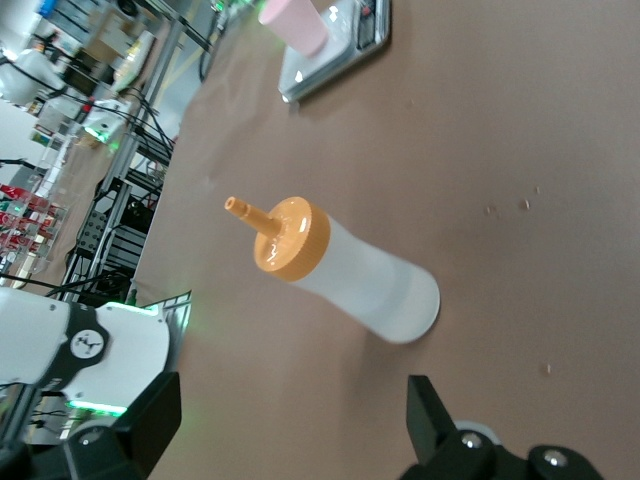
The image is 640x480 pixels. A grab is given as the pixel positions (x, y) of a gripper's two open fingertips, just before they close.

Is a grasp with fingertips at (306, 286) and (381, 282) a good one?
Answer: No

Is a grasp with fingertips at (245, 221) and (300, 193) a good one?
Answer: Yes

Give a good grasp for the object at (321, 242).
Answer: [[250, 267], [272, 192]]

